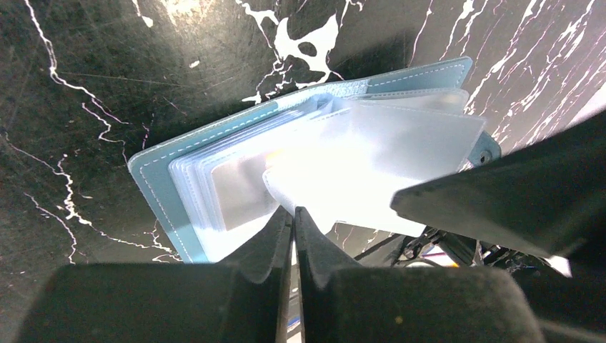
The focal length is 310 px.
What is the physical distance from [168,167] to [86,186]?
2.7 cm

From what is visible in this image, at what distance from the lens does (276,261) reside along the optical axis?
0.080m

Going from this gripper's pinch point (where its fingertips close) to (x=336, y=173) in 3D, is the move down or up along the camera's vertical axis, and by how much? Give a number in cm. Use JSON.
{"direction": "up", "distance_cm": 1.8}

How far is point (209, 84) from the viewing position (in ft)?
0.342

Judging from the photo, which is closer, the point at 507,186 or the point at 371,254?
the point at 507,186

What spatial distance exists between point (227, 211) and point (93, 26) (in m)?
0.081

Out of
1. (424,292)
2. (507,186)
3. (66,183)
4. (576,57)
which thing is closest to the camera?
(424,292)

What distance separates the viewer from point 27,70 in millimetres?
75

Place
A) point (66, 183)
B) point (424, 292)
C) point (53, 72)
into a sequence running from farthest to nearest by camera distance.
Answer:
point (66, 183) > point (53, 72) > point (424, 292)

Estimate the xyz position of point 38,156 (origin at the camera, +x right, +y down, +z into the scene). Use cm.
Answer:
(-7.6, -0.5, 9.0)

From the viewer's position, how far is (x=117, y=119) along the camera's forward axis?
0.313 feet

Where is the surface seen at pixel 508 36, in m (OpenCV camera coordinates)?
(0.132, -0.086, 0.191)

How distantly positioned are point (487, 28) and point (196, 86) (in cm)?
16.7

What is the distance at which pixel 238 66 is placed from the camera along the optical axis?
0.346 feet

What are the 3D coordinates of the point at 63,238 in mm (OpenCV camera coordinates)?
(-87, 24, 113)

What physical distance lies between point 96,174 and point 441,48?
169 millimetres

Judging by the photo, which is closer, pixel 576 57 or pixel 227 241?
pixel 227 241

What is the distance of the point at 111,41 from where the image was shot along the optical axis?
0.081 m

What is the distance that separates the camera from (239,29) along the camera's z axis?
97mm

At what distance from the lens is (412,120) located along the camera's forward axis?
0.142 m

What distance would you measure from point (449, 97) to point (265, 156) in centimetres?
8.9

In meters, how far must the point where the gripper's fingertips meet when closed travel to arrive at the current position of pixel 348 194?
0.040

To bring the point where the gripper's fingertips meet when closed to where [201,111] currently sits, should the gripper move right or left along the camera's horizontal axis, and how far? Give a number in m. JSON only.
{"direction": "left", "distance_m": 0.032}

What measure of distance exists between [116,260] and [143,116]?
7.5cm

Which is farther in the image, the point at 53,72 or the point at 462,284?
the point at 53,72

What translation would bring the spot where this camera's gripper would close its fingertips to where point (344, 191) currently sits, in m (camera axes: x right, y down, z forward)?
(0.028, -0.009, 0.021)

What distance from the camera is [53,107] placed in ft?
0.274
